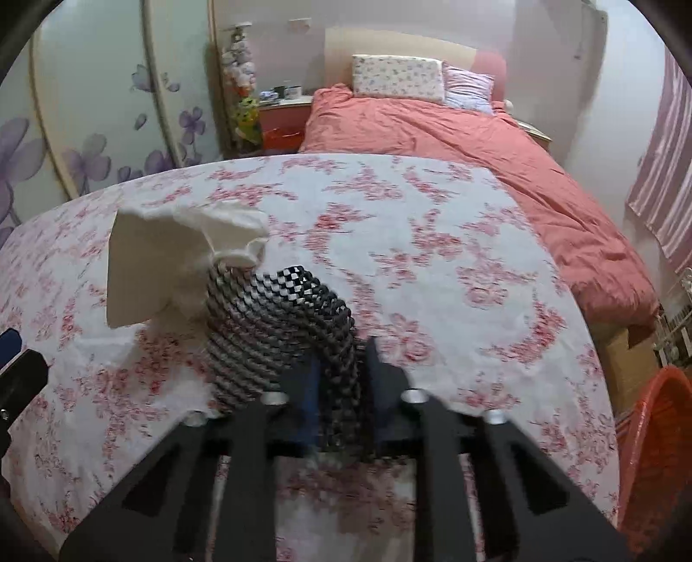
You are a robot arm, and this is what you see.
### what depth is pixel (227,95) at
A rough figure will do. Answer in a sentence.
The picture puts pixel (227,95) at a depth of 156 cm.

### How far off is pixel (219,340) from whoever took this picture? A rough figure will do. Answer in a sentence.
Along the camera's viewing axis, pixel (219,340) is 12 cm out.

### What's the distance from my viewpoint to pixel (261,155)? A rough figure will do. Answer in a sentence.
From the lens, pixel (261,155) is about 182 cm away.

